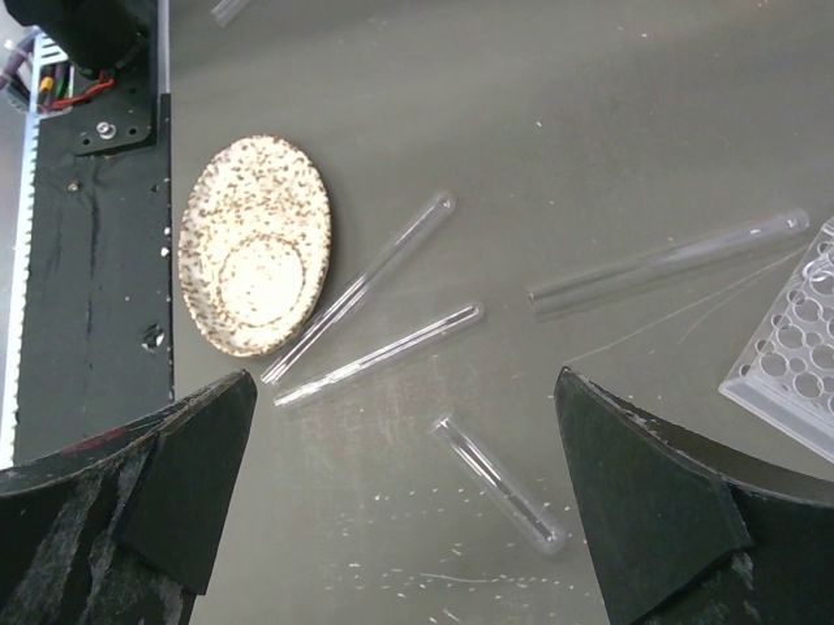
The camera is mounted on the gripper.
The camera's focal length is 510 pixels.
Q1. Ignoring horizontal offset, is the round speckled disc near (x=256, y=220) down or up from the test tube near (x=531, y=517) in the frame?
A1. up

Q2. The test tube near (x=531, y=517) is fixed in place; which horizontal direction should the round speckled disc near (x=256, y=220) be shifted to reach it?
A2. right

